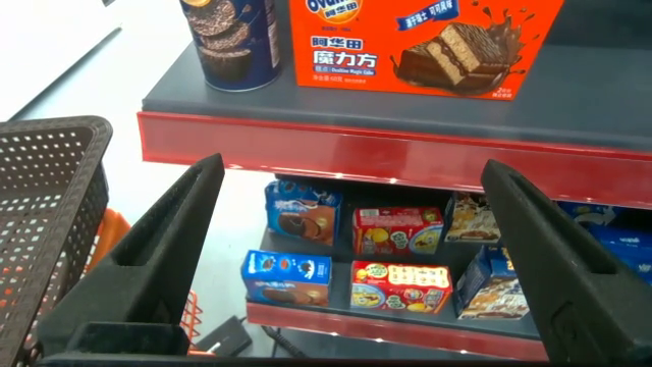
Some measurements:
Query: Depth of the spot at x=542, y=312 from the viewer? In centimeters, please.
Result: ~9.4 centimeters
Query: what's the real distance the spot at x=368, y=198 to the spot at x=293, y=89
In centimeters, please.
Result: ~39.2 centimeters
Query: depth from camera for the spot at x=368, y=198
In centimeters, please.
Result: ~63.1 centimeters
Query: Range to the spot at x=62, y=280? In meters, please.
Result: ~0.275 meters
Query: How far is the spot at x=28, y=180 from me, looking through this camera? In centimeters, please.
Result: ~37.0 centimeters
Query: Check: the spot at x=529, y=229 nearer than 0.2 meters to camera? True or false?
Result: True
